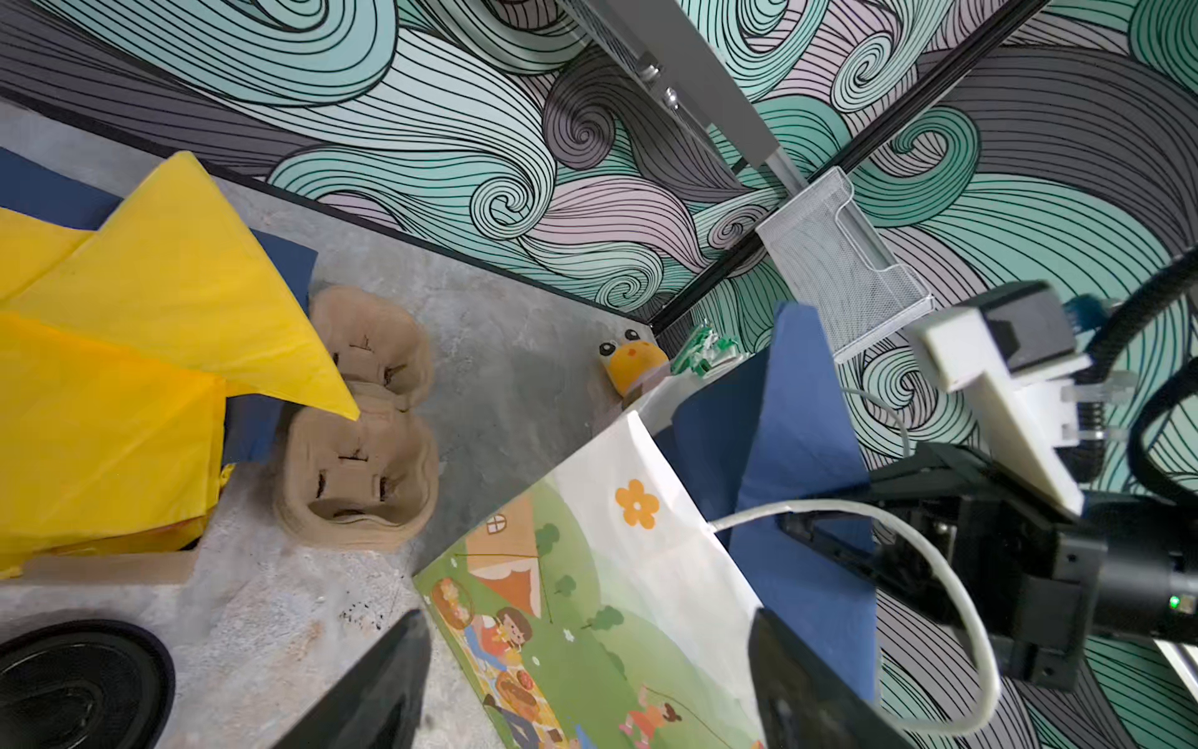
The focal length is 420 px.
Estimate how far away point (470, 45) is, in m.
0.460
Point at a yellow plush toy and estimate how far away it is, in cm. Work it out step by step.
Pixel: (634, 360)
Opposite edges: (608, 374), (651, 343)
Size in pixels = √((651 - 608)² + (374 - 343)²) = 53 px
Physical size ≈ 8.9 cm
Distance from the camera = focal length × physical size / size in pixels = 420 × 8.9 / 53 = 70.5 cm
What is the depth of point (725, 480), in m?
0.245
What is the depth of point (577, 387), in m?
0.656
